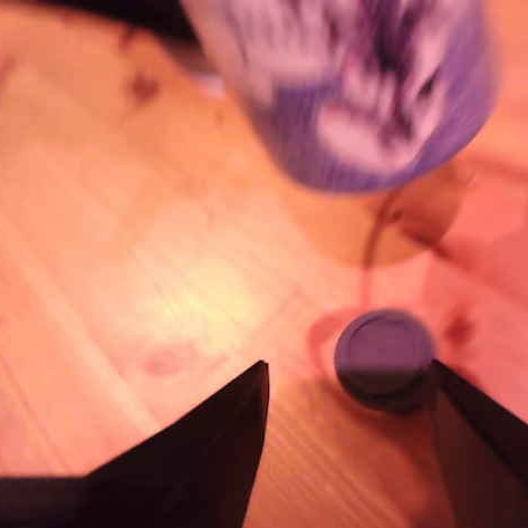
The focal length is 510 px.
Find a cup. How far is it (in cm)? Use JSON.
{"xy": [344, 89], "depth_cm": 12.4}
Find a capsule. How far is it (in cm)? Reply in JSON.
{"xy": [384, 354], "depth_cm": 18.0}
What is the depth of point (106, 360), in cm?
25.3
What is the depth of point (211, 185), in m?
0.302
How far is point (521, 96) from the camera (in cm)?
28.2
